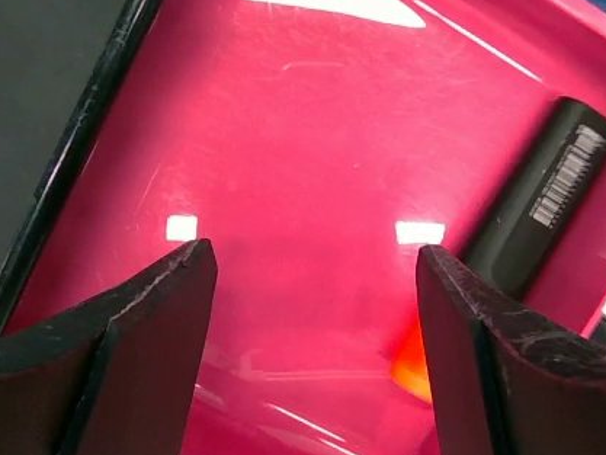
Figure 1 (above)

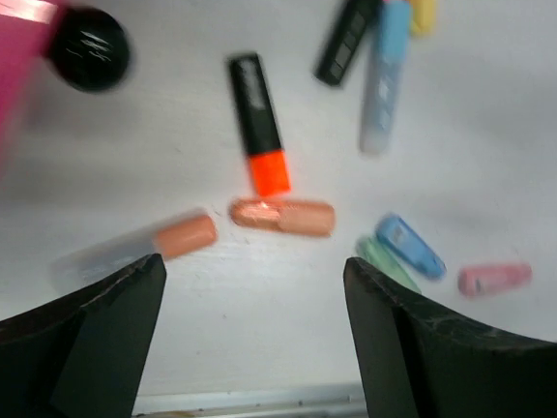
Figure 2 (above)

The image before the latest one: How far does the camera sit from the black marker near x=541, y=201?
172 millimeters.

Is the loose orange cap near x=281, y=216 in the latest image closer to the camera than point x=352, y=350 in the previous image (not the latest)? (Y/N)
N.

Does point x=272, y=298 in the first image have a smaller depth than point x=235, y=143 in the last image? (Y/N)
Y.

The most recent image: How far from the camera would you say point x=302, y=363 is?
337 millimeters.

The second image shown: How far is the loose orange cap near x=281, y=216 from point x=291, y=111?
81 millimeters.

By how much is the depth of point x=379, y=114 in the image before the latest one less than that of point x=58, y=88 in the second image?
70 millimeters.

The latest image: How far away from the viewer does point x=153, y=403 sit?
304 millimeters.

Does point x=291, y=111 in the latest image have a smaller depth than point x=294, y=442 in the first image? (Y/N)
N.

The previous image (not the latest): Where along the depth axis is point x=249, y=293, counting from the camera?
189 millimeters.

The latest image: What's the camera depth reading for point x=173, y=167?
277 millimeters.

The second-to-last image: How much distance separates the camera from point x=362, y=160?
180 millimeters.

